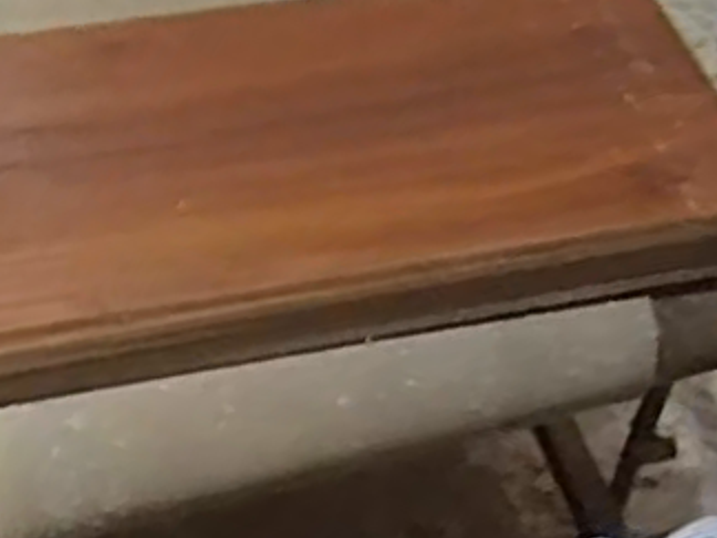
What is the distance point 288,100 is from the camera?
81.5 centimetres

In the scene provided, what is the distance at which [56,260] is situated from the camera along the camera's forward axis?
706mm

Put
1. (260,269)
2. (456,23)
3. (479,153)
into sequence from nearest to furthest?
(260,269) < (479,153) < (456,23)

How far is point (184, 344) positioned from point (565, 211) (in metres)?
0.231

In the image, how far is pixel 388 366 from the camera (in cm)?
76.0

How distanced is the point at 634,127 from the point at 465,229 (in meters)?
0.142

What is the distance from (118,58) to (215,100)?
70 mm

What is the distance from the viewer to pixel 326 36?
85.5 centimetres

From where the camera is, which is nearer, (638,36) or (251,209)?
(251,209)

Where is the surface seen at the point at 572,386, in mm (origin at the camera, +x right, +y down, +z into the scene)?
(128, 70, 802)

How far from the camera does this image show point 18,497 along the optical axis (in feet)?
2.348

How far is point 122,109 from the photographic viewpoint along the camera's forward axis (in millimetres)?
794

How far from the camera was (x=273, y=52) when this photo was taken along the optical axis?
2.752ft

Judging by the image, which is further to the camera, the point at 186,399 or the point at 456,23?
the point at 456,23

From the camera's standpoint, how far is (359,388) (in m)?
0.756

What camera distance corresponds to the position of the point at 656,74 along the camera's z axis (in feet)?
2.805

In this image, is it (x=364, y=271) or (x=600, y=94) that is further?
(x=600, y=94)

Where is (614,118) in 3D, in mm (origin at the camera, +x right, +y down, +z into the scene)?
(158, -93, 817)

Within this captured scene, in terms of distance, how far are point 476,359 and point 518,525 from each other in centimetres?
75.0

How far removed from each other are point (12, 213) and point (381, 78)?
0.248 meters

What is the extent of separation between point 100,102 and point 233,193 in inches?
4.41

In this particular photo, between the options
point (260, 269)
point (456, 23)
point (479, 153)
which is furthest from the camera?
point (456, 23)

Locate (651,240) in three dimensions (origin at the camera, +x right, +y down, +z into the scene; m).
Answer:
(0.169, -0.017, 0.768)
